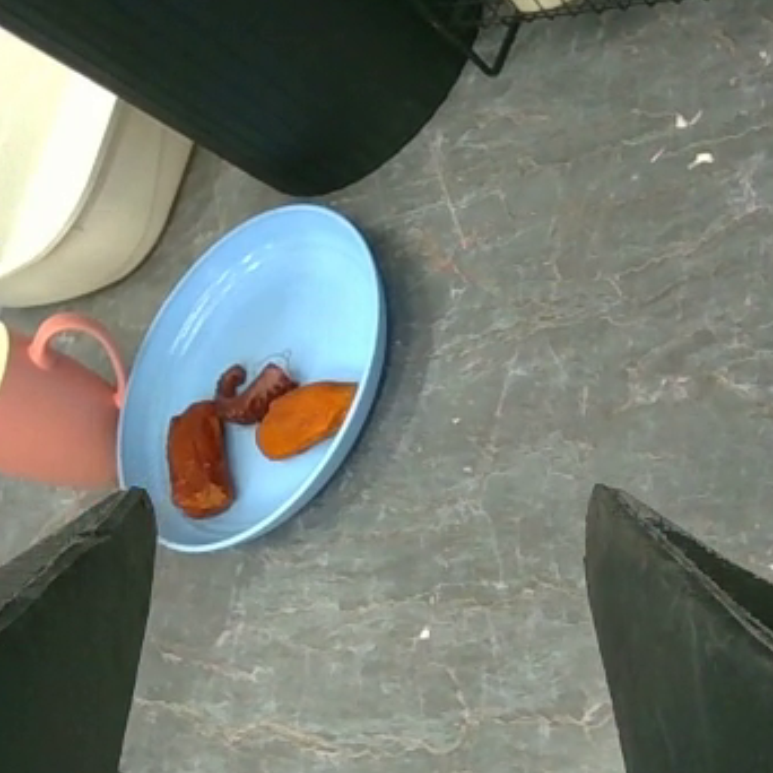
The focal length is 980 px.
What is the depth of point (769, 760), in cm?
7.9
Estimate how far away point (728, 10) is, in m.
0.432
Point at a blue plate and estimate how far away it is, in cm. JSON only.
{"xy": [279, 294], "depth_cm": 55.9}
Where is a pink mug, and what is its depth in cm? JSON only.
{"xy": [25, 412], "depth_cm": 54.3}
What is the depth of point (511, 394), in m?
0.432
